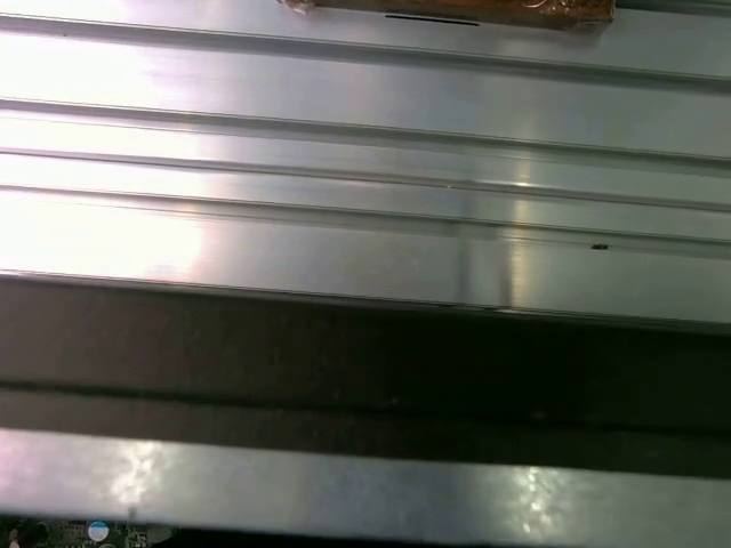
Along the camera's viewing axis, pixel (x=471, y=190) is 0.22 meters out.
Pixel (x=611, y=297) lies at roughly 0.22 meters from the camera.
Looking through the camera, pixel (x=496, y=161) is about 0.22 meters away.
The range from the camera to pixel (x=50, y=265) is 0.21 meters.
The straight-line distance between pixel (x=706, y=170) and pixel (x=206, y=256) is 0.25 meters.
